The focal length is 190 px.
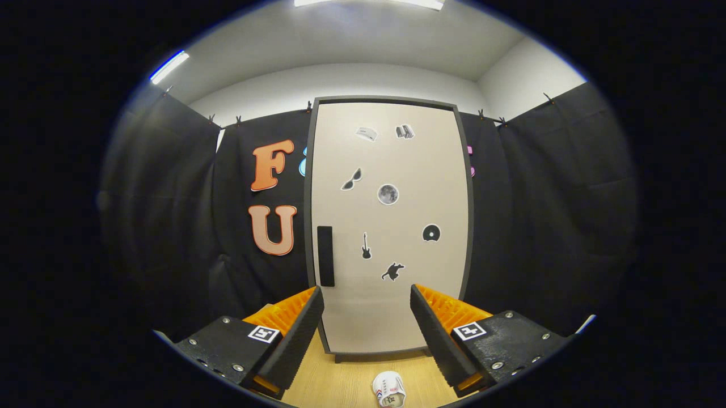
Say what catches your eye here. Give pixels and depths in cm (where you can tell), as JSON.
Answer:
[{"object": "tall beige shoe cabinet door", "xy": [392, 226], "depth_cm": 36.2}, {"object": "white shoe", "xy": [389, 390]}, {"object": "pale wooden floor", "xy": [341, 379]}]

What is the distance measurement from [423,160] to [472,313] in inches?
13.66

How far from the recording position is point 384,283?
36.2 cm

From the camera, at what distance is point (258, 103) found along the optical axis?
0.945m

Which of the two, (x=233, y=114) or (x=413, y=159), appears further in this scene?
(x=233, y=114)

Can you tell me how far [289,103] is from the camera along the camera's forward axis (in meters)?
0.991

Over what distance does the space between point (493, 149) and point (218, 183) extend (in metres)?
1.717

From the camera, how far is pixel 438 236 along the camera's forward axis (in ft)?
1.197

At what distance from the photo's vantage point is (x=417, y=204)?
36.4cm

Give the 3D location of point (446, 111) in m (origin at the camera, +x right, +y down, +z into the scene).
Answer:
(0.195, -0.282, 0.367)

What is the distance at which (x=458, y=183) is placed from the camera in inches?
14.47

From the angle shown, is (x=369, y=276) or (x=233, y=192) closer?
(x=369, y=276)

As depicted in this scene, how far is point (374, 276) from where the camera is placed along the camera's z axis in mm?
360

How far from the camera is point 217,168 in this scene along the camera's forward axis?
83.8 cm

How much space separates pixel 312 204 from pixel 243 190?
781 mm

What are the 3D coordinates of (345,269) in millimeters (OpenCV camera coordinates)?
(-45, 135, 358)

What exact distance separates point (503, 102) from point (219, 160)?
224.9cm
